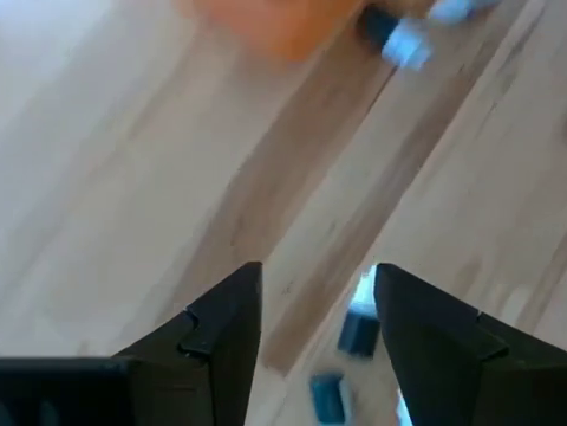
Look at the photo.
(1) what is distance of the spot at pixel <122, 372> to the camera
Solution: around 34 millimeters
(2) what is distance of the spot at pixel <83, 308> to the camera
Solution: around 215 millimeters
(3) what is distance of the spot at pixel <471, 195> to the camera
Solution: around 222 millimeters
(4) what is distance of the spot at pixel <239, 260> to the camera
Solution: around 218 millimeters
(5) what is distance of the spot at pixel <495, 224> to the camera
Solution: around 218 millimeters
